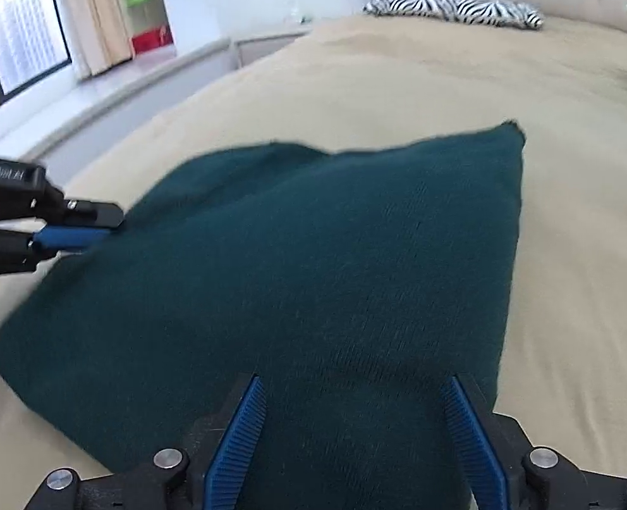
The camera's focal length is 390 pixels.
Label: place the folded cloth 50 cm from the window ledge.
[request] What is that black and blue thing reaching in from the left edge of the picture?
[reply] It is a robotic gripper.
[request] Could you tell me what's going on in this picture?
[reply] A dark green piece of fabric lies on a beige-covered surface like a bed, with black and blue gripper fingers at the bottom and another gripper at the left touching the cloth.
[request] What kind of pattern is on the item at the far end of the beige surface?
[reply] Black and white zebra stripes
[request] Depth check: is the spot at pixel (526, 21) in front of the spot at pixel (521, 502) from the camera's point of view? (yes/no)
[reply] No.
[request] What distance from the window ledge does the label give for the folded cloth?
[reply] 50 cm
